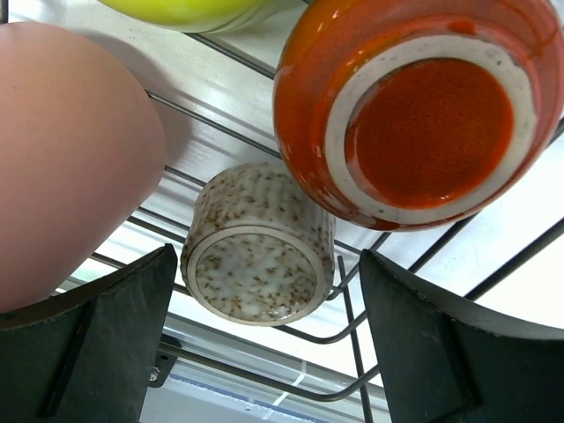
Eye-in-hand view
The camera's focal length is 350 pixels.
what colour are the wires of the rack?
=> black or dark grey
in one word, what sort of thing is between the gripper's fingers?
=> cup
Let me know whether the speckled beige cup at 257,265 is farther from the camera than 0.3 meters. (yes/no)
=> No.
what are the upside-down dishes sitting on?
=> they're sitting on a wire rack.
